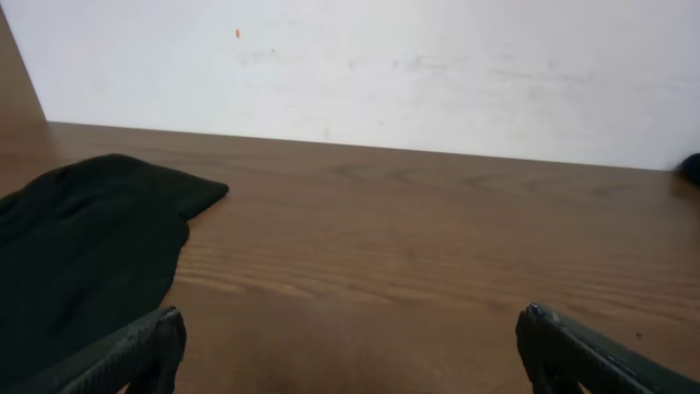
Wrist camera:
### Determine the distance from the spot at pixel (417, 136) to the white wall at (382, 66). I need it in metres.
around 0.13 metres

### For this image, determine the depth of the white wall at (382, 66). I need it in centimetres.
around 55 centimetres

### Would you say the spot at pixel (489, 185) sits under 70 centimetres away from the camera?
yes

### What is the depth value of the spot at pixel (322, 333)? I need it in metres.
around 0.29 metres

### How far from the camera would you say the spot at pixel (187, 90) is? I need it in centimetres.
around 59 centimetres

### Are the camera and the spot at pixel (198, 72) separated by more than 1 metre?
no

